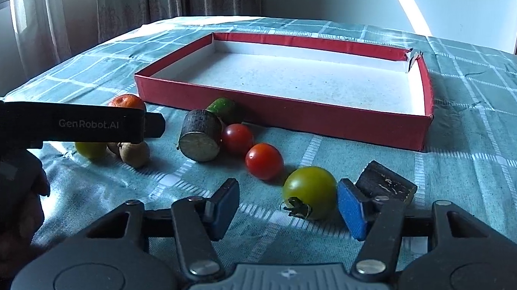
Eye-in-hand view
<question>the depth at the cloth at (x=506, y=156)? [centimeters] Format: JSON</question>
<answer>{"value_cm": 21.7}</answer>
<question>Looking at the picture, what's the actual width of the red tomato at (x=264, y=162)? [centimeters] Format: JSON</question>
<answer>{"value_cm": 2.7}</answer>
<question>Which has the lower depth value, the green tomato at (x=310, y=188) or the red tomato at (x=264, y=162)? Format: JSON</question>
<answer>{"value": "green tomato"}</answer>
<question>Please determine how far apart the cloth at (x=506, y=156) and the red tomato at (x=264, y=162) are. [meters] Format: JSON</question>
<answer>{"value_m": 0.233}</answer>
